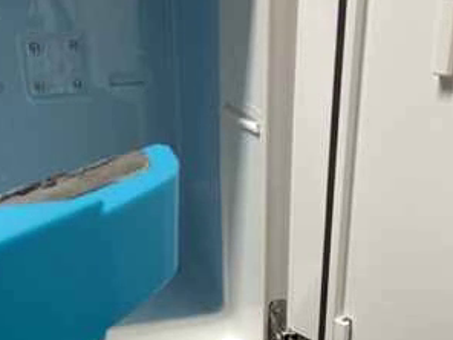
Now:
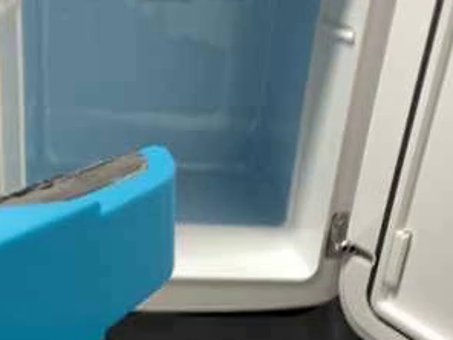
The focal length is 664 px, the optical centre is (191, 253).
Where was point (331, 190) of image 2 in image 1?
[263, 278]
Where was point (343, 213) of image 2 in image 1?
[279, 301]
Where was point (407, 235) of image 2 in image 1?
[347, 322]
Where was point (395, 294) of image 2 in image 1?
out of view
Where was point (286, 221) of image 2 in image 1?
[224, 306]
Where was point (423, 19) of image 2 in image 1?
[323, 109]
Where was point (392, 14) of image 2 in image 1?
[293, 104]
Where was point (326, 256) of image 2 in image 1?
out of view
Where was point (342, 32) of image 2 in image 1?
[246, 123]
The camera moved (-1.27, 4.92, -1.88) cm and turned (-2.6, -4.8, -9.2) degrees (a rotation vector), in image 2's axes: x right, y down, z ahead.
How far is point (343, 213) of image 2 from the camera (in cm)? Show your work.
In image 1: (279, 301)
Lens distortion: small
Without the rotation = (279, 301) rotated by (2.6, 4.8, 9.2) degrees = (329, 289)
Disparity in y = 289 - 213 = 76 px
Pixels from centre = 289 - 253 = 36 px
Depth = (focal length × move down - pixels from centre × move ahead) / disparity = (664 × 4.92 - 36 × (-1.88)) / 76 = (3266.88 - (-67.68)) / 76 = 3334.56 / 76 = 43.9 cm
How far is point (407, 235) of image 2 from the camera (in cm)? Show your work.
In image 1: (347, 322)
Lens distortion: small
Without the rotation = (347, 322) rotated by (2.6, 4.8, 9.2) degrees = (395, 322)
Disparity in y = 322 - 235 = 87 px
Pixels from centre = 322 - 253 = 69 px
Depth = (focal length × move down - pixels from centre × move ahead) / disparity = (664 × 4.92 - 69 × (-1.88)) / 87 = (3266.88 - (-129.72)) / 87 = 3396.6 / 87 = 39.0 cm
